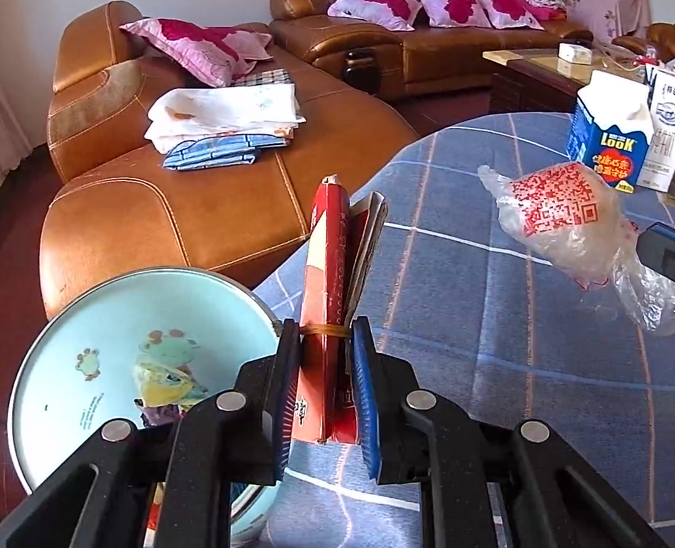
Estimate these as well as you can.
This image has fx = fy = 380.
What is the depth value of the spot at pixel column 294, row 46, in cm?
165.0 centimeters
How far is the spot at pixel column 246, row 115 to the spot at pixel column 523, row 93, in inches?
41.1 inches
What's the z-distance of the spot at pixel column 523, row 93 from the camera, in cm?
119.7 centimeters
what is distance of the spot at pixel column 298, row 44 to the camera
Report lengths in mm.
1609 millimeters
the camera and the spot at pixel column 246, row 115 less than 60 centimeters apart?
nope
